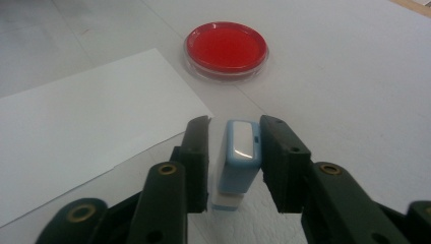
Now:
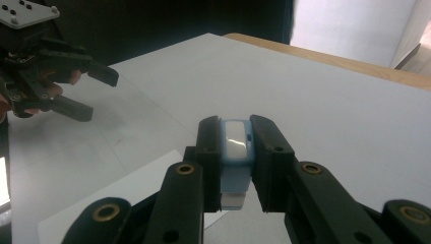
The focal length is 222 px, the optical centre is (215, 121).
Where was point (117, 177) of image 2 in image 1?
[80, 69]
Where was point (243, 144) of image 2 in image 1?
moved
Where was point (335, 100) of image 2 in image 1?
[354, 23]
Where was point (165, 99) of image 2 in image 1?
out of view
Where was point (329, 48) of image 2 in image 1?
out of view
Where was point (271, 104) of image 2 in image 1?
[279, 16]
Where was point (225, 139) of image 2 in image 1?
moved
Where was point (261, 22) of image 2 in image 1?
out of view
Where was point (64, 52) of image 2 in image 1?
out of view
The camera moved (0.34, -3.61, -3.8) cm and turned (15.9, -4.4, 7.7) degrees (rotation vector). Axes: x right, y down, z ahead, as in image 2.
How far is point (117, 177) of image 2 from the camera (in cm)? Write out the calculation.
In image 1: (80, 69)
Lens distortion: small
With the camera's turn undone = (80, 69) rotated by (-15.9, 4.4, -7.7) degrees = (103, 149)
Shift in y = 149 − 177 = -28 px
Pixels from centre = 149 − 121 = 28 px
Depth = (focal length × move down − pixels from centre × move ahead) / shift = (222 × (-3.61) − 28 × (-3.8)) / (-28) = (-801.42 − (-106.4)) / (-28) = -695.02 / (-28) = 24.8 cm
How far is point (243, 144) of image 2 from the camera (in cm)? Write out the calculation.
In image 1: it moved, so can't triangulate
Depth by eye ≈ 8.9 cm
